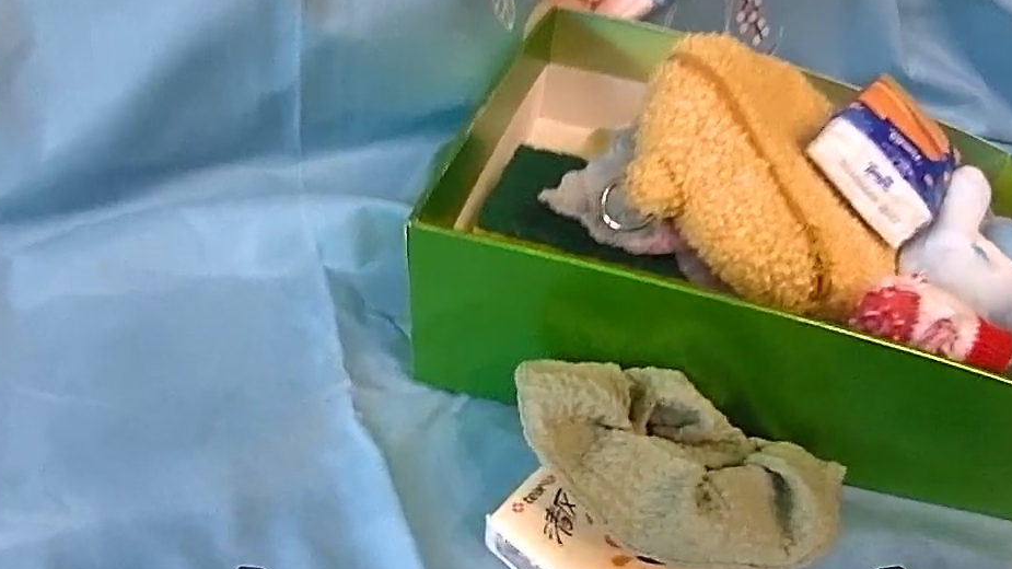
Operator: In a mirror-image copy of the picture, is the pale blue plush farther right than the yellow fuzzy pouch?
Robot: no
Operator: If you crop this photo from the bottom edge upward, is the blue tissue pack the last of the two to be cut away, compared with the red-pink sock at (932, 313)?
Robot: yes
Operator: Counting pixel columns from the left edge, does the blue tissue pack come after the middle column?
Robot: yes
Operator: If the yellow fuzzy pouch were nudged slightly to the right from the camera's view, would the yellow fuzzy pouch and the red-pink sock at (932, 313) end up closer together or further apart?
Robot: closer together
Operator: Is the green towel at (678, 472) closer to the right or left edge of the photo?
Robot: right
